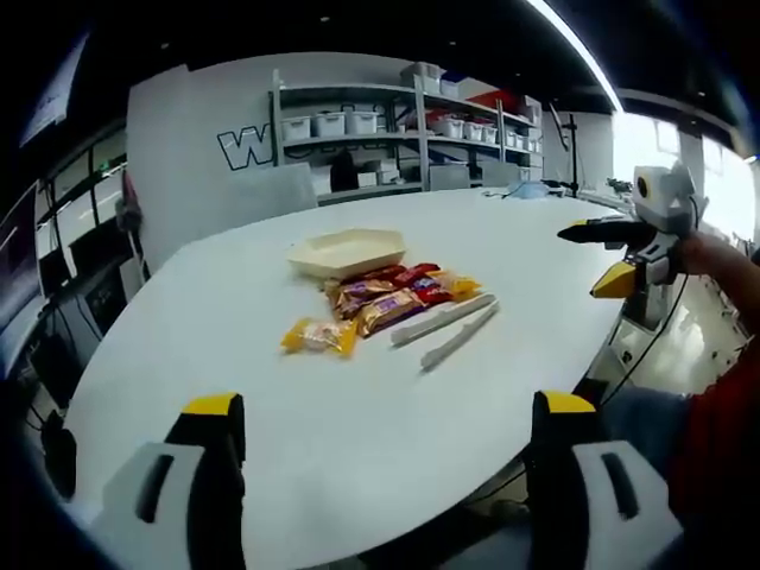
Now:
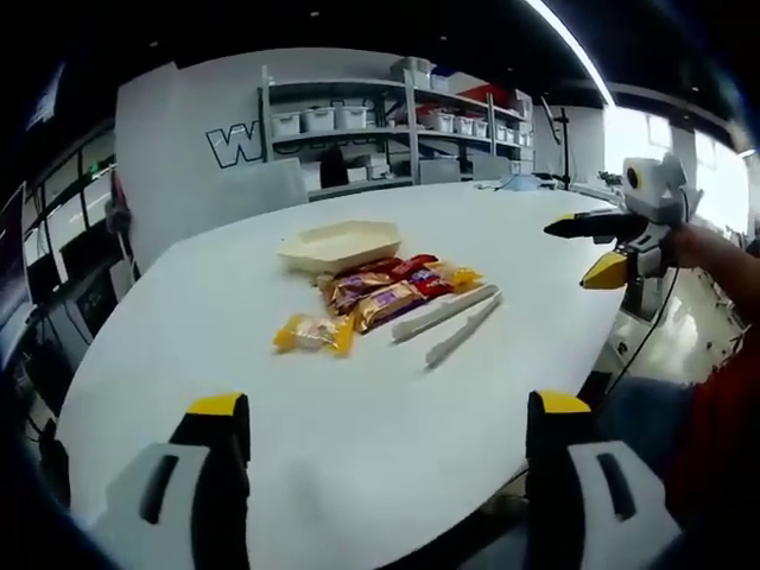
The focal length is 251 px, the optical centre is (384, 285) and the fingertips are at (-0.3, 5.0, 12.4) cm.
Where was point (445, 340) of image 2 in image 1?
[440, 346]
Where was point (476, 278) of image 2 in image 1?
[476, 287]
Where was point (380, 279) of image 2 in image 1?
[384, 286]
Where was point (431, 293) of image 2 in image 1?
[431, 301]
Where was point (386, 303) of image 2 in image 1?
[387, 309]
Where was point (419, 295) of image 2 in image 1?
[419, 302]
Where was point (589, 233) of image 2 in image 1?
[600, 239]
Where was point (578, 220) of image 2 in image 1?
[590, 225]
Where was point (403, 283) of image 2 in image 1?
[404, 290]
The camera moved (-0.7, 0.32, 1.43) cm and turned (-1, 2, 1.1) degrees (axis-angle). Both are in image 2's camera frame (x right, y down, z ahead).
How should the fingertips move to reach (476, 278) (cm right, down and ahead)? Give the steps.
In image 1: (476, 287)
Lens distortion: small
Corrected for the turn = (476, 287) rotated by (1, -2, -1.1) degrees = (466, 281)
Shift in x = 466 - 476 = -10 px
Pixels from centre = 466 - 384 = 82 px
Depth = (focal length · move right - pixels from centre · move ahead) / shift = (251 · (-0.7) - 82 · 1.43) / (-10) = (-175.7 - 117.26) / (-10) = -292.96 / (-10) = 29.3 cm
Right of the camera ≈ 11.3 cm
Down from the camera ≈ -0.9 cm
Offset = (right, down, depth) - fingertips = (11.3, -0.9, 29.3) - (-0.3, 5.0, 12.4) = (11.6, -5.9, 16.9) cm
Between the fingers? no
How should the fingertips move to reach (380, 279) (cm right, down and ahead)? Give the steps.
In image 1: (384, 286)
Lens distortion: small
Corrected for the turn = (384, 286) rotated by (1, -2, -1.1) degrees = (375, 282)
Shift in x = 375 - 380 = -5 px, too small to triangulate
Depth by eye ≈ 30.9 cm
Right of the camera = (x - centre x) · depth / focal length = (380 - 384) · 30.9 / 251 = -0.5 cm
Down from the camera = (y - centre y) · depth / focal length = (279 - 285) · 30.9 / 251 = -0.7 cm
Offset = (right, down, depth) - fingertips = (-0.5, -0.7, 30.9) - (-0.3, 5.0, 12.4) = (-0.2, -5.7, 18.5) cm
Between the fingers? no
